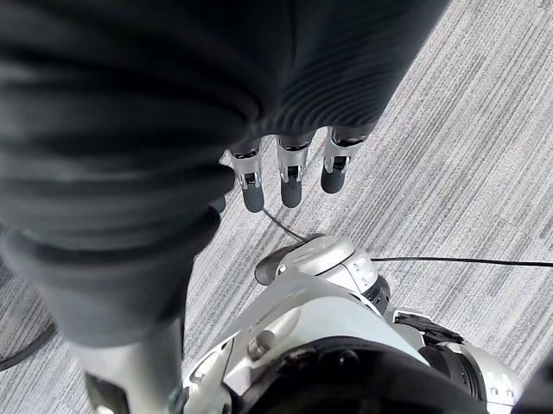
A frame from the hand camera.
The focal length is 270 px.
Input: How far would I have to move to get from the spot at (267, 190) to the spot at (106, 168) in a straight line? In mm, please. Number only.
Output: 543
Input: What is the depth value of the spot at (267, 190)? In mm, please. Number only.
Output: 588
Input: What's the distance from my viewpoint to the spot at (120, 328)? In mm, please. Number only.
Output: 68
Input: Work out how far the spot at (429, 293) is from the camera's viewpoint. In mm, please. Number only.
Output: 599
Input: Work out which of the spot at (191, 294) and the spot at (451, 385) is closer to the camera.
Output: spot at (451, 385)
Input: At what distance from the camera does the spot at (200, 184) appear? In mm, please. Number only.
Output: 63
